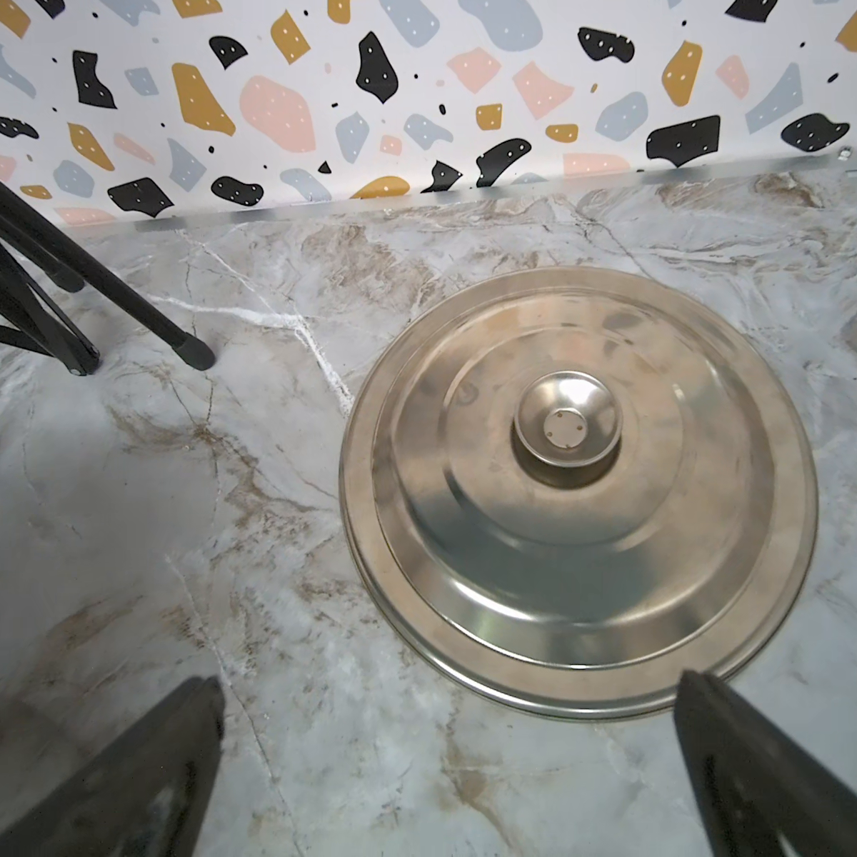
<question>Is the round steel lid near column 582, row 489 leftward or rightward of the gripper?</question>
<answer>right</answer>
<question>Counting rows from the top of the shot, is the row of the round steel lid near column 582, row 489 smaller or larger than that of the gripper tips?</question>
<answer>smaller</answer>
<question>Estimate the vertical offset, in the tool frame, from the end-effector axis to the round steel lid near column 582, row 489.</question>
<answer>down: 2.1 inches</answer>
